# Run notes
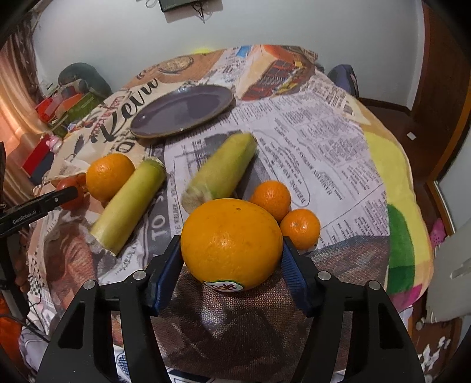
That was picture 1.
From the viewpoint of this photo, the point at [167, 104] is 32.8 centimeters away.
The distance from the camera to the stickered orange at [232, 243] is 8.9 centimeters.
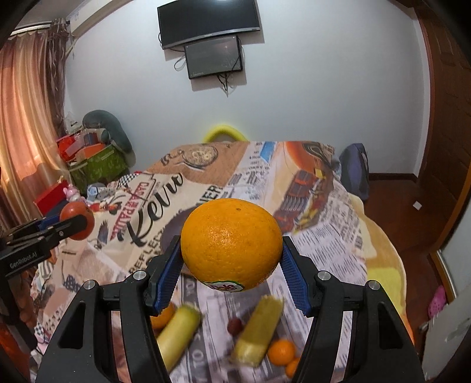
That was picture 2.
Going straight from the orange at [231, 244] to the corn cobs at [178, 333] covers 18.6 centimeters.
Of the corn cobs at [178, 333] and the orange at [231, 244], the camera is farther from the corn cobs.
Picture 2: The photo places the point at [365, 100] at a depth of 102.3 centimeters.
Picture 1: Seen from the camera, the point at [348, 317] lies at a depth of 9.1 centimeters.
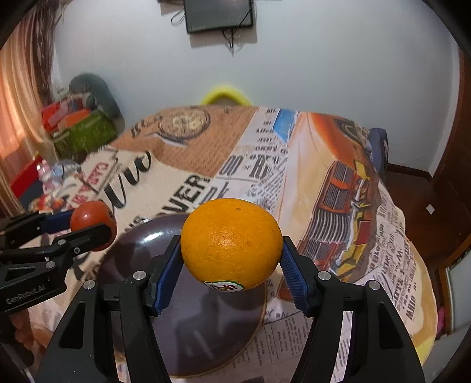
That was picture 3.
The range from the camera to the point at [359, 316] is 5.2 centimeters.
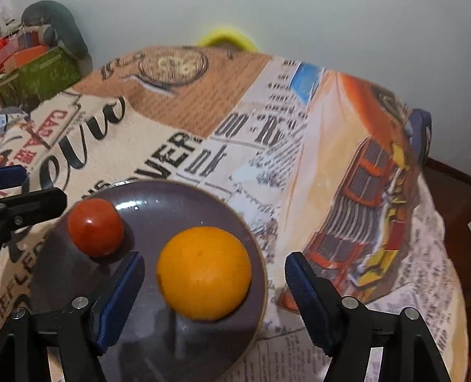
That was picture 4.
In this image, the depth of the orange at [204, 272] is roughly 13.2 centimeters.
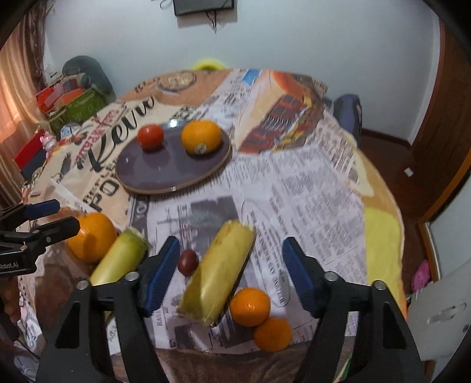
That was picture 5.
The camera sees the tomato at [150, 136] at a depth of 27.5 centimeters.
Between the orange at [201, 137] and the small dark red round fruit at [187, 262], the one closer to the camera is the small dark red round fruit.
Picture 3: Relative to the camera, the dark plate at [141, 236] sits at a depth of 21.0 centimeters.
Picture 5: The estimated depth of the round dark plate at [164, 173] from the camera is 26.1 centimeters.
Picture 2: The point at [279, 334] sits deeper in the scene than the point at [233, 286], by 9.5 centimeters.
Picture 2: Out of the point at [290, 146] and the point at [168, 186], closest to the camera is the point at [168, 186].
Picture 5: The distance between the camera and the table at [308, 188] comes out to 23.2 centimeters.
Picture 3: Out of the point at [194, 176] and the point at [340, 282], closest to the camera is the point at [340, 282].
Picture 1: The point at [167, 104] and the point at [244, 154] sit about 25.4 centimeters from each other.
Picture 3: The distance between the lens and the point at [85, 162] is 33.0 centimeters.
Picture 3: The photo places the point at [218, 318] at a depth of 14.7 centimeters.
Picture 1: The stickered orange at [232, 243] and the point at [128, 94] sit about 59.6 centimeters from each other.
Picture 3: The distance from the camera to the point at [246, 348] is 12.5 centimeters.
